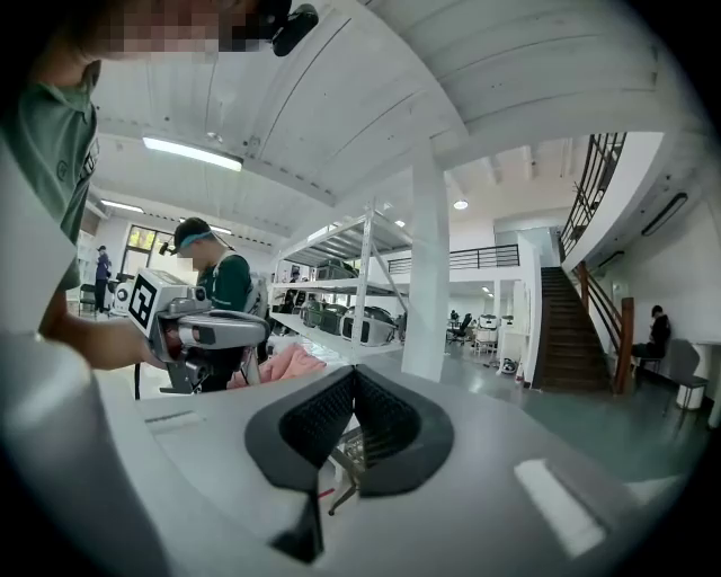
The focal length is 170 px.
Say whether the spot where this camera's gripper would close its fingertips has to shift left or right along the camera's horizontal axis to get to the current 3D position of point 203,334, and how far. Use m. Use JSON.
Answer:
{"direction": "left", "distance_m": 0.171}

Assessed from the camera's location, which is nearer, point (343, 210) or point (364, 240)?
point (364, 240)

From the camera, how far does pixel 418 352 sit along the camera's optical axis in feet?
3.624

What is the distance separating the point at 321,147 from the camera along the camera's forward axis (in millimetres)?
1552

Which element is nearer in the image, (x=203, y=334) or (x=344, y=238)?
(x=203, y=334)

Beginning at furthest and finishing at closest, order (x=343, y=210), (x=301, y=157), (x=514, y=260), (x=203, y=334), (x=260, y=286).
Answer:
(x=514, y=260) > (x=343, y=210) > (x=301, y=157) > (x=260, y=286) > (x=203, y=334)

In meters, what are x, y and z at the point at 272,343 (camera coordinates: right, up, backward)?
(-1.227, -0.843, -2.223)

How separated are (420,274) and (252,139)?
223.9 centimetres

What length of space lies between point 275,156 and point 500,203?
7.672 metres

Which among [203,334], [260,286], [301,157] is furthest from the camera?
[301,157]

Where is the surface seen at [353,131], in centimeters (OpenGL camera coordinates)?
(-4.6, 148.9, -133.2)

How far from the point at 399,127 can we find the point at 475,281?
631.3 centimetres

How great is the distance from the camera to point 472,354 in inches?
146.20

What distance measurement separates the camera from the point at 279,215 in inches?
127.39

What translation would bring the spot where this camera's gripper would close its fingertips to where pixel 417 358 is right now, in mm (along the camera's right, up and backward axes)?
(422, -468, -993)

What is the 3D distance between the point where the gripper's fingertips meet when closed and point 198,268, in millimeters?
1022

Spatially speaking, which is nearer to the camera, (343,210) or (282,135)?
(282,135)

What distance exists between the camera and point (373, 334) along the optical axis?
3.684 feet

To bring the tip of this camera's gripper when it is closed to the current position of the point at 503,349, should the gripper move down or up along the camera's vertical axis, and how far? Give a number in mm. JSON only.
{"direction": "down", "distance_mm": 1076}

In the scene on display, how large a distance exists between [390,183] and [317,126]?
970 millimetres

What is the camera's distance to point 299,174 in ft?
6.580

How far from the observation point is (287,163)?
5.949ft

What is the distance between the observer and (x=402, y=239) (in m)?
1.384

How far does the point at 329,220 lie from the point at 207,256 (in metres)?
2.314

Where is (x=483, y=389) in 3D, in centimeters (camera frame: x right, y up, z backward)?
(174.9, -146.2, -183.2)

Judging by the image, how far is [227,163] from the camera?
1300mm

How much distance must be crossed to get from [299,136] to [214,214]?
2.824 meters
